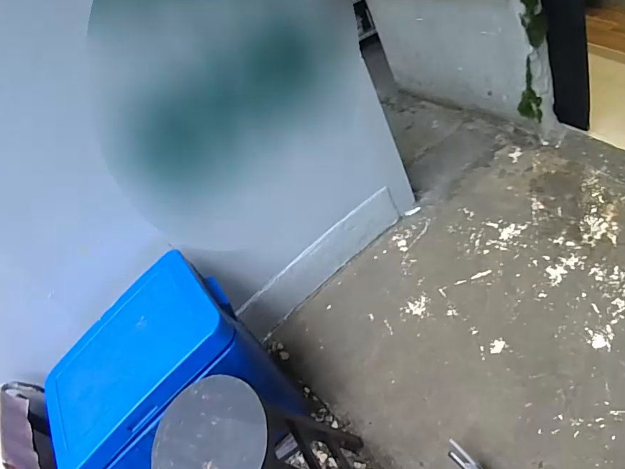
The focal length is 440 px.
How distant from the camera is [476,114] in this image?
8.011 feet

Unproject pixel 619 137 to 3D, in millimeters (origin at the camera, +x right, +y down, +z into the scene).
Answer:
(1509, -581, 1830)

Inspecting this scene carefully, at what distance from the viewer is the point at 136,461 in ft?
3.440

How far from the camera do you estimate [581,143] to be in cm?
194.2

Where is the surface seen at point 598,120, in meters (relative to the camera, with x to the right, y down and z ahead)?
(1.396, -0.663, 1.870)

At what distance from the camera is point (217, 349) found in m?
1.057

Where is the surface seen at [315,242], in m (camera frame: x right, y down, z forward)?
(0.011, 0.032, 1.823)

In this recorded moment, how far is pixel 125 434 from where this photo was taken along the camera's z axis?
99.5 cm

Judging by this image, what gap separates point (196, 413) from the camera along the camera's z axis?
860mm

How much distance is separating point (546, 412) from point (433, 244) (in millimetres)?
891

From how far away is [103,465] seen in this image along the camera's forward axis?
99.3cm

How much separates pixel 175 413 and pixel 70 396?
0.504 m

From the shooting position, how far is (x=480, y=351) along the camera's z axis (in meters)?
1.435

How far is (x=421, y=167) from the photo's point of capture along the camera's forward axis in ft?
7.401
